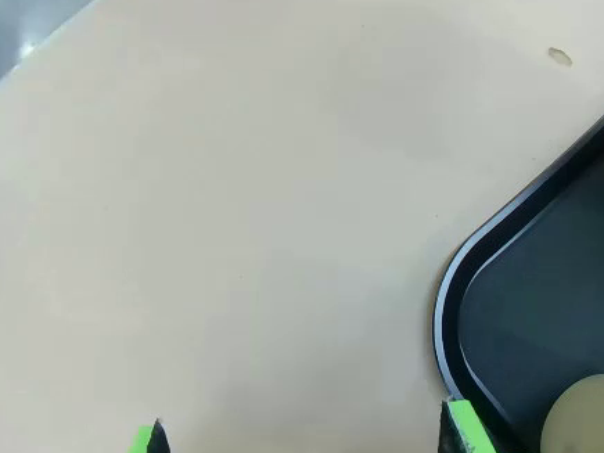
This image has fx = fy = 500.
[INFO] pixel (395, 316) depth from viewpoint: 229 millimetres.
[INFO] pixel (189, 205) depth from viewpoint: 253 millimetres.
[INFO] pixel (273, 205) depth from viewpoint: 249 millimetres.
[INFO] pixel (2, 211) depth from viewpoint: 265 millimetres.
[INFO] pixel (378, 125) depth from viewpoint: 257 millimetres.
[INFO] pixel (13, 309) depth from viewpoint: 247 millimetres.
